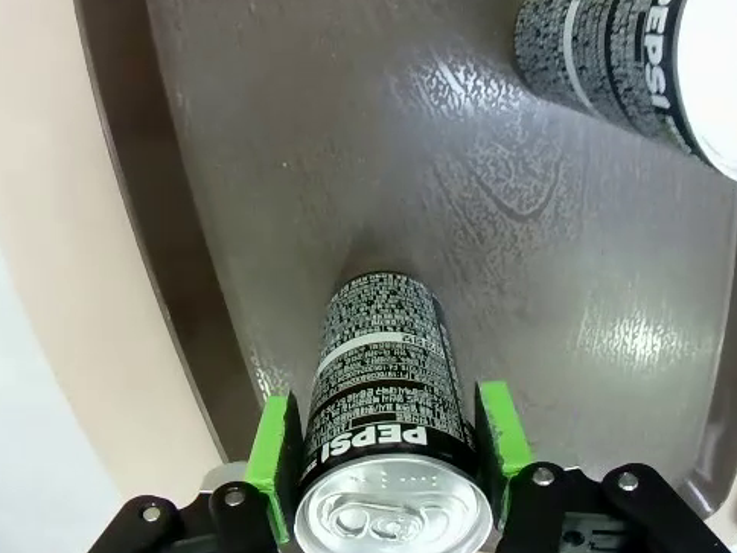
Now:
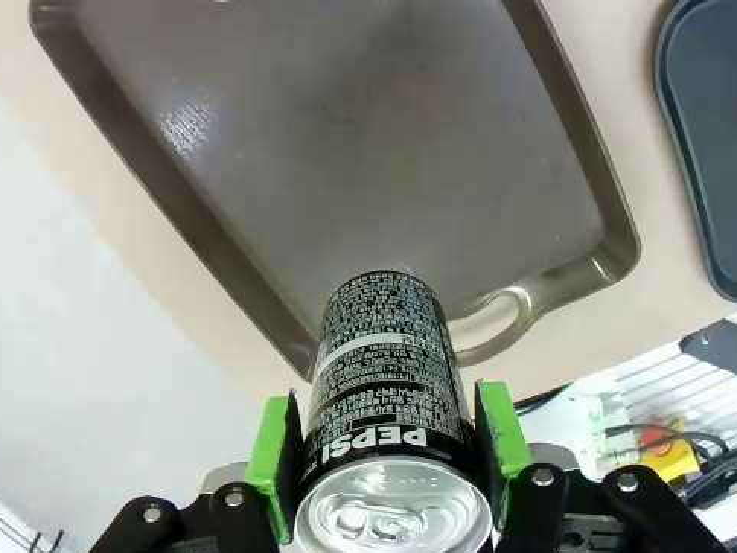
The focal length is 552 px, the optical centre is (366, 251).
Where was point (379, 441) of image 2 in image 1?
moved
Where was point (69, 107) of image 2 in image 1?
[61, 127]
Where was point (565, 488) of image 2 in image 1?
on the gripper
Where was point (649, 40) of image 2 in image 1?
out of view
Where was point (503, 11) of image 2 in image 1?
[734, 240]
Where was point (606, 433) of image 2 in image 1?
out of view
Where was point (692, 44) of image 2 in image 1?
out of view
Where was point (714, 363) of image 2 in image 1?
out of view
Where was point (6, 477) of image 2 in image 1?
out of view
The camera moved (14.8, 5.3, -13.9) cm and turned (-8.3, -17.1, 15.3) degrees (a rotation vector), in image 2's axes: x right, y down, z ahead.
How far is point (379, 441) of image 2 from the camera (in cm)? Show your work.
Match in image 1: it moved, so can't triangulate
Depth by eye: about 11.9 cm
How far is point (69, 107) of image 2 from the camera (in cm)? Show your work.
Match in image 1: (61, 127)
Lens distortion: too large to triangulate
Depth by eye: about 36.8 cm
